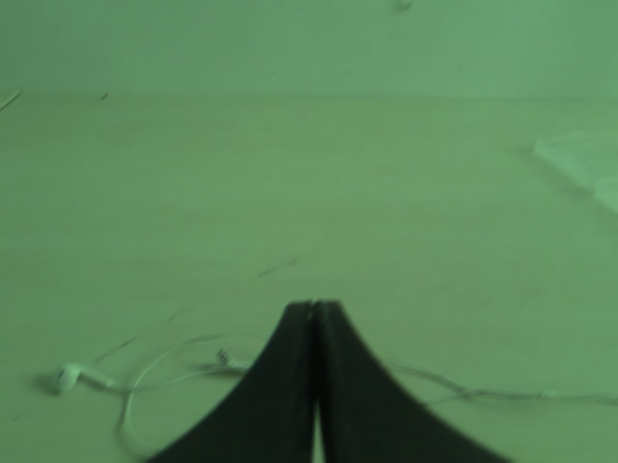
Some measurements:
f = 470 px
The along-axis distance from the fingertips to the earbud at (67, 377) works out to 14 cm.
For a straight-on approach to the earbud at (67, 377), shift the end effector 15 cm left and 13 cm down.
